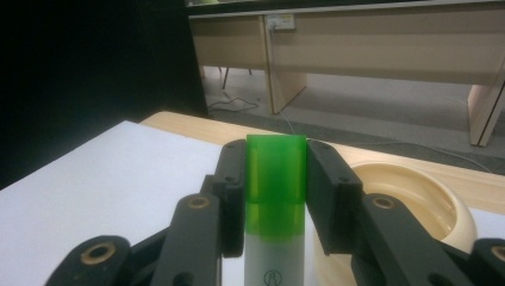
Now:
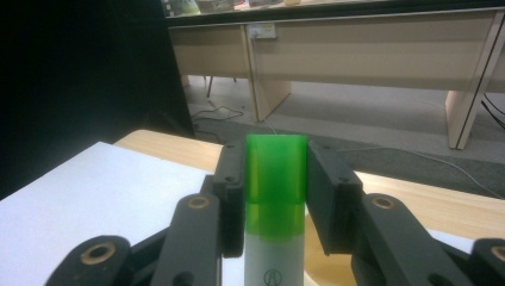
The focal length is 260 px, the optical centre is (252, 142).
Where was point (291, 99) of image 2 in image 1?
[306, 92]
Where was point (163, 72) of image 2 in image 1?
[182, 61]
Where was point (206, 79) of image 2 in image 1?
[222, 70]
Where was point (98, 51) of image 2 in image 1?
[120, 39]
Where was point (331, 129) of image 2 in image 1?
[347, 122]
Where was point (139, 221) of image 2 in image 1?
[168, 190]
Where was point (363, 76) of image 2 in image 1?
[383, 69]
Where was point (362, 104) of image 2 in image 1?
[380, 98]
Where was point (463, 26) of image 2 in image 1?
[493, 17]
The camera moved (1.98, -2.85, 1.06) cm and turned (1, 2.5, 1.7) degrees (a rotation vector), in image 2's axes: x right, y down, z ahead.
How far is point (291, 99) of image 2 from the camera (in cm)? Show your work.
Match in image 1: (306, 92)
Lens distortion: small
Corrected for the turn = (306, 92) rotated by (-1, -2.5, -1.7) degrees = (293, 96)
Parallax in y = 96 - 99 = -3 px, too small to triangulate
Estimated depth ~ 206.7 cm
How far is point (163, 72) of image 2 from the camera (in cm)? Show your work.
Match in image 1: (182, 61)
Lens distortion: small
Corrected for the turn = (182, 61) rotated by (-1, -2.5, -1.7) degrees = (168, 67)
Parallax in x = 168 - 163 = 5 px, too small to triangulate
Estimated depth ~ 133.3 cm
